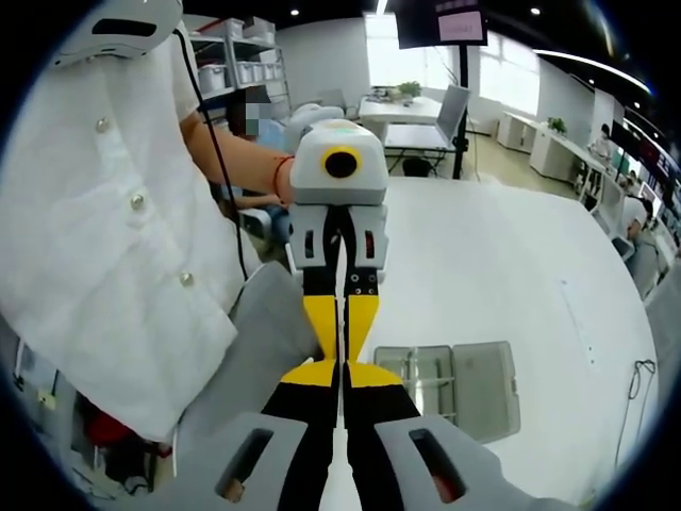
How much farther than pixel column 282, row 283 is pixel column 436, row 162 from the camera? 1713 mm
Who's closer to the camera, pixel column 313, row 266 or pixel column 208, row 97? Pixel column 313, row 266
What's the camera depth reading for pixel column 177, row 327? 148 mm
what is distance of pixel column 514, row 142 to the camera 2918 mm
depth from camera for pixel column 457, row 191 654 mm
